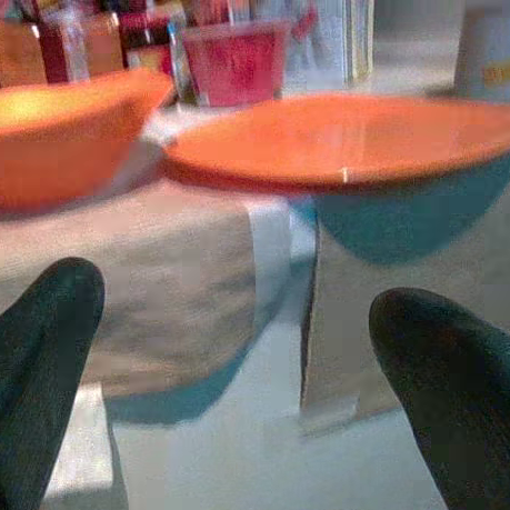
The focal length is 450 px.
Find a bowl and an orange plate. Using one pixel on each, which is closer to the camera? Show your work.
Bowl: pixel (236, 60), depth ~ 49.4 cm
Orange plate: pixel (30, 147), depth ~ 21.8 cm
Depths: 21.8 < 49.4
Closer to the camera: orange plate
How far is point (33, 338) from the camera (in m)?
0.070
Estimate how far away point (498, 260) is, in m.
0.328
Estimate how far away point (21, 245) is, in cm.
24.2
